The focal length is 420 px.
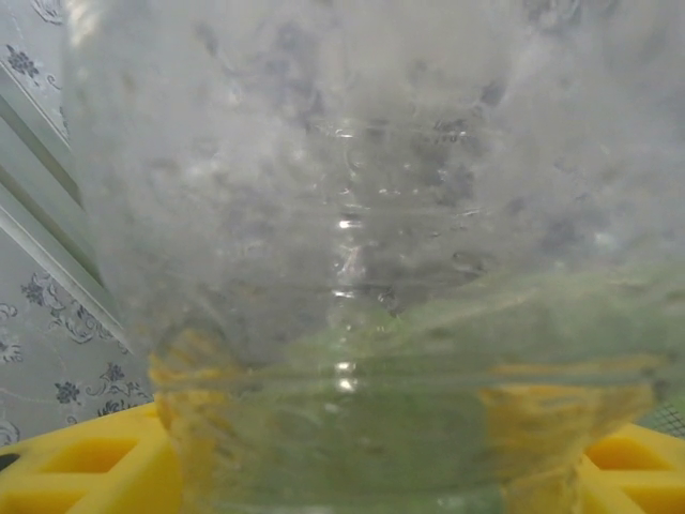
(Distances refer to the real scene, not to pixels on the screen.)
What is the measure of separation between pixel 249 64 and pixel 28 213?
0.138 meters

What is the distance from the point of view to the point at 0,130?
0.192m

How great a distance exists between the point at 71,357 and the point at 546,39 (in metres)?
0.272

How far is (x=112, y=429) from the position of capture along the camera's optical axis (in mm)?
72

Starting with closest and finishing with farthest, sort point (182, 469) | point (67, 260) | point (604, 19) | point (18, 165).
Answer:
point (182, 469), point (604, 19), point (18, 165), point (67, 260)

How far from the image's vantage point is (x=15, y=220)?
0.203 meters

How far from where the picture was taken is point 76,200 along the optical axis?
0.715ft

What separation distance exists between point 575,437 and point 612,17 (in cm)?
16.5

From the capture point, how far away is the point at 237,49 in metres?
0.162

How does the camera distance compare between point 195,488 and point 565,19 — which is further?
point 565,19

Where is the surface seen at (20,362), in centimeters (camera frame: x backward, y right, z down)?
(-19.9, -15.6, 5.0)

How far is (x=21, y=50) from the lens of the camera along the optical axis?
188 millimetres

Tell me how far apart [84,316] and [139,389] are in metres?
0.059

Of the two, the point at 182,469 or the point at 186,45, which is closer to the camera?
the point at 182,469

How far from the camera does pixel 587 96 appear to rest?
176mm

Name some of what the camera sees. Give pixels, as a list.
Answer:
- clear plastic bottle (353, 214)

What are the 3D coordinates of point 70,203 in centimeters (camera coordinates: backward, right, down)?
(-21.6, -14.4, -2.8)

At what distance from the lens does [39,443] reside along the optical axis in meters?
0.067
